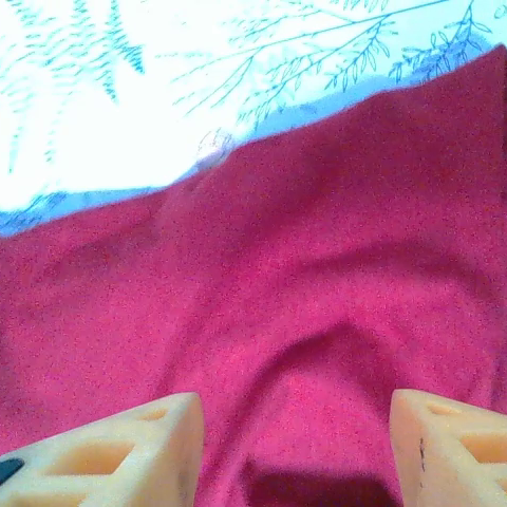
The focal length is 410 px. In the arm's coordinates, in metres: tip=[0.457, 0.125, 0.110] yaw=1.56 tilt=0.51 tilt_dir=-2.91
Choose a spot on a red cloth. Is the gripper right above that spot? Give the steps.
Red cloth: at (399, 242)
Going straight down, the gripper lands at: (318, 350)
Error right in the picture ≈ 0.034 m
Error up in the picture ≈ 0.042 m
Picture right, in the arm's axes = (cos(yaw), sin(yaw)) = (cos(1.56), sin(1.56)) = (0.011, 1.000)
Picture up, in the arm's axes = (-sin(yaw), cos(yaw)) = (-1.000, 0.011)
Move = error right · picture right + error up · picture up = 0.034 · (0.011, 1.000) + 0.042 · (-1.000, 0.011) = (-0.042, 0.034) m
Target = tip + move = (0.457, 0.125) + (-0.042, 0.034) = (0.415, 0.159) m
Distance to move = √((-0.042)² + 0.034²) = 0.054 m
Lined up (within 0.02 m)? 0.054 ≥ 0.02, so no
